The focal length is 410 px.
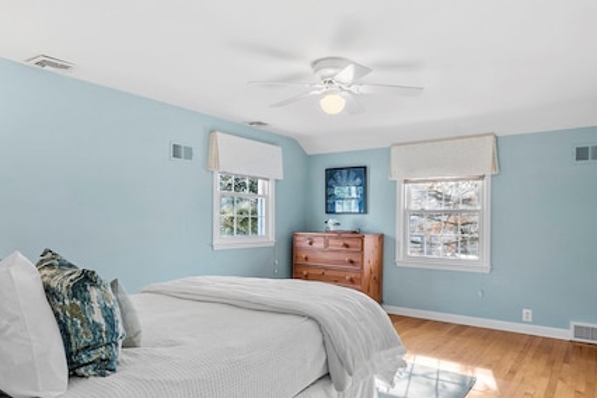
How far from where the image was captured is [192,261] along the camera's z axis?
4415mm

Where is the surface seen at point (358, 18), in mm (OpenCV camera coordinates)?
(347, -1023, 2412)

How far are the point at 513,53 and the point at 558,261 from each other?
248 cm

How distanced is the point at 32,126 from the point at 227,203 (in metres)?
2.10

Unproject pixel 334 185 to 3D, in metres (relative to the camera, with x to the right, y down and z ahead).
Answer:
(0.52, -0.18, 5.83)

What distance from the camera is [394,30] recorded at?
252 cm

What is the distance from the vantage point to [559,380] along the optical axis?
3.01 metres

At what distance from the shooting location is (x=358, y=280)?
4.99 metres

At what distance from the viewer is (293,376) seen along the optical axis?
1.85 meters

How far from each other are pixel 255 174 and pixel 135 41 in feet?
8.08

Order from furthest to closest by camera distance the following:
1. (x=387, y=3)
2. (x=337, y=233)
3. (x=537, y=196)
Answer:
(x=337, y=233), (x=537, y=196), (x=387, y=3)

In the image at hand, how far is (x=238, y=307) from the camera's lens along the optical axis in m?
2.30

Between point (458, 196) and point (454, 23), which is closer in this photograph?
point (454, 23)

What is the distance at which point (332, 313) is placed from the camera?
214cm

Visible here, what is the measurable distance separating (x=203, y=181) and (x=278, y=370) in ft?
10.2

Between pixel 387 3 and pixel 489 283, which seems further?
pixel 489 283

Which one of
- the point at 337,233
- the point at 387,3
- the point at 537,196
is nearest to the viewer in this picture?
the point at 387,3

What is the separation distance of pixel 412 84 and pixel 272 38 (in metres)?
1.38

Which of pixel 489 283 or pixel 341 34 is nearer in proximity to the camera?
pixel 341 34

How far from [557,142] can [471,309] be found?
205 cm

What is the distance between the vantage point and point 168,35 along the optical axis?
9.02ft

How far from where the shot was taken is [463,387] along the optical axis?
2.92 meters

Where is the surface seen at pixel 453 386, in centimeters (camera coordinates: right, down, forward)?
(115, 139, 294)
